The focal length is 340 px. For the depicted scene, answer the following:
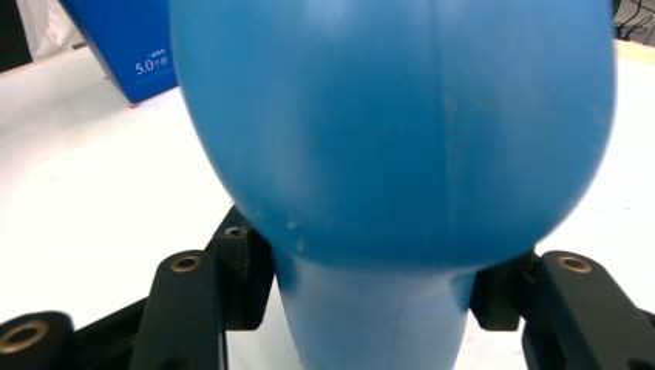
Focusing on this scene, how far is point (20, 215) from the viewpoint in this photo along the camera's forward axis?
9.65 inches

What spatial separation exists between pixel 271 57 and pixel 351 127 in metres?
0.014

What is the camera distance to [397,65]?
4.0cm

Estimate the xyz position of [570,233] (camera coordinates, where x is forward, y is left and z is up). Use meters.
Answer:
(0.187, -0.137, -0.028)

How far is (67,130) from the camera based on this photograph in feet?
1.053

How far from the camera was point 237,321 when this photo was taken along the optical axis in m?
0.076

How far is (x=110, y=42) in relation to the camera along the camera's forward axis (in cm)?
30.0

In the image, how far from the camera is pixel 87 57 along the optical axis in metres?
0.445

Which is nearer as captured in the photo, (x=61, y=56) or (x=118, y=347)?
(x=118, y=347)

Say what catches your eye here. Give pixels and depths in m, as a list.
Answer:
- bulging shoulder (394, 122): 0.042 m

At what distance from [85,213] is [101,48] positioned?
157 mm

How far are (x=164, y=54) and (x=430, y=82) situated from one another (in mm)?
359

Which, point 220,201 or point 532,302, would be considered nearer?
point 532,302

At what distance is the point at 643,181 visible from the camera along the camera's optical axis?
0.207m

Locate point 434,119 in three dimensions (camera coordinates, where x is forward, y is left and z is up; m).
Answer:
(0.042, -0.014, 0.008)

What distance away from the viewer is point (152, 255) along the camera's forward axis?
0.679 ft

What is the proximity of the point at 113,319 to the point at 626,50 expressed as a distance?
0.441 metres

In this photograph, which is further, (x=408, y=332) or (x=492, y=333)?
(x=492, y=333)
